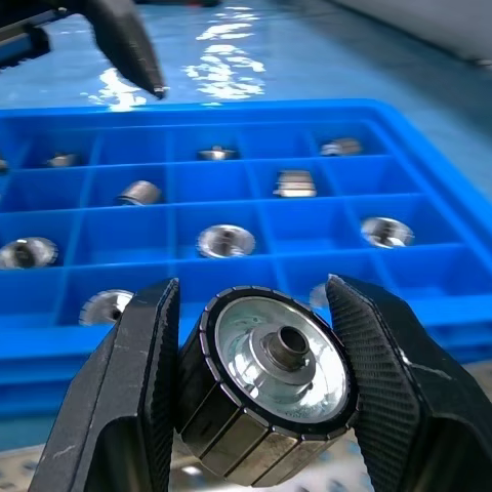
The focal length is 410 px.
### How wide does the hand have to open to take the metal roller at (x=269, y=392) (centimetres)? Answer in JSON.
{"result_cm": 3.3}

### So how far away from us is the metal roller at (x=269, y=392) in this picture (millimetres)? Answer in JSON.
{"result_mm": 73}

